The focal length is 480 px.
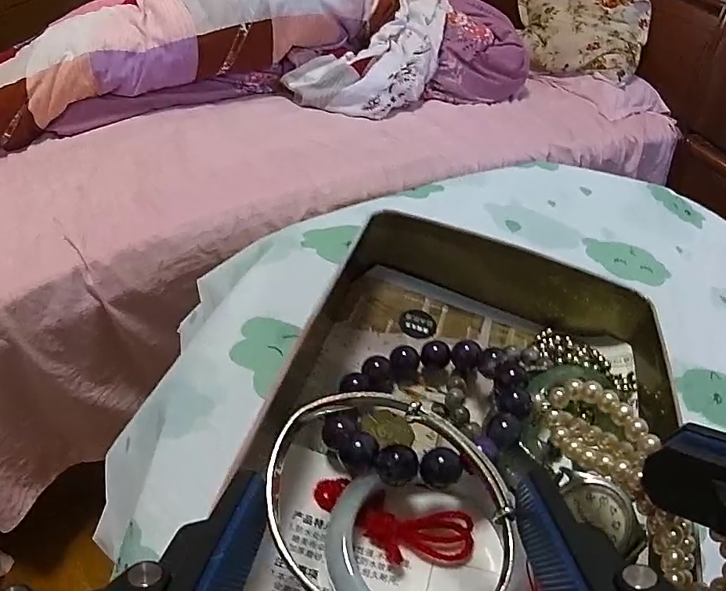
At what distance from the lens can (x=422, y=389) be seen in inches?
7.96

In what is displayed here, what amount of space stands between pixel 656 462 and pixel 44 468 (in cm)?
74.1

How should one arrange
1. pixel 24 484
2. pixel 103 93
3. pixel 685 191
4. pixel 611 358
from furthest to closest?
pixel 685 191 → pixel 103 93 → pixel 24 484 → pixel 611 358

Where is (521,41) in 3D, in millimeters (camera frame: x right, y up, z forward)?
(383, 652, 1055)

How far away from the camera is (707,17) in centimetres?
103.1

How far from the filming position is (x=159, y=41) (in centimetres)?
81.4

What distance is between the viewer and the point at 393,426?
180mm

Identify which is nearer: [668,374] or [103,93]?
[668,374]

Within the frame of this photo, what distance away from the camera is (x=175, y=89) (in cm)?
89.0

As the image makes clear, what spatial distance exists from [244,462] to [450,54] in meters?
1.069

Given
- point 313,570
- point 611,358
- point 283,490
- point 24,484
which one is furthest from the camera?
point 24,484

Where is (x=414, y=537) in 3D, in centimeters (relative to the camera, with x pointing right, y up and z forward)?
(1.7, -8.1, 14.8)

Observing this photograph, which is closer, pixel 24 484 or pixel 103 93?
pixel 24 484

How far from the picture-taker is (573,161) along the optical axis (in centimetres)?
93.2

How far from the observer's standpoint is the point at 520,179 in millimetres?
373

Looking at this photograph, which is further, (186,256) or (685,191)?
(685,191)

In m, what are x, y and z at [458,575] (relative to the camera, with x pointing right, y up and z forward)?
(0.032, -0.095, 0.142)

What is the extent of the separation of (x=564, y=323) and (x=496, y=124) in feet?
2.693

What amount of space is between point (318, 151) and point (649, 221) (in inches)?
21.23

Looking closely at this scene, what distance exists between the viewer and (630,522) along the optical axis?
136 mm

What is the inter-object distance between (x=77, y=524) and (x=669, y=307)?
2.997 feet

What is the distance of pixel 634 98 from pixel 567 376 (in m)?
1.378

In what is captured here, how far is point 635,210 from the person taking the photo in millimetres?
353
